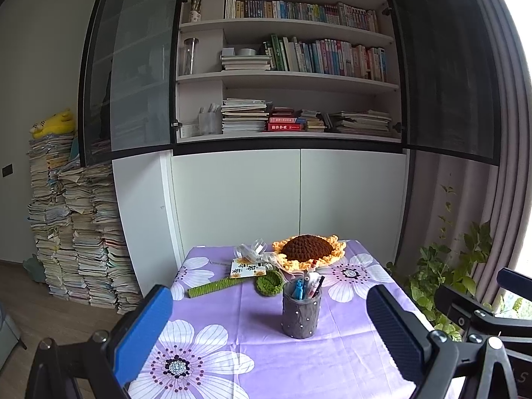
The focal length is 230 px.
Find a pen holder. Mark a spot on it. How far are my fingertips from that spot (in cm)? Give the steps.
Where the fingertips would meet: pixel (272, 281), depth ≈ 13.1 cm
Pen holder: pixel (299, 315), depth ≈ 37.0 cm
Forward = object depth - fingertip depth = 37.0 - 13.1 = 23.9 cm
Right of the fingertips ≈ 4.6 cm
Down from the fingertips ≈ 12.7 cm
Total distance = sqrt(forward^2 + right^2 + down^2) = sqrt(23.9^2 + 4.6^2 + 12.7^2) = 27.5 cm
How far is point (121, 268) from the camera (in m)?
0.993
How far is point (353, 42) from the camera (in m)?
0.853
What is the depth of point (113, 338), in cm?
6.5
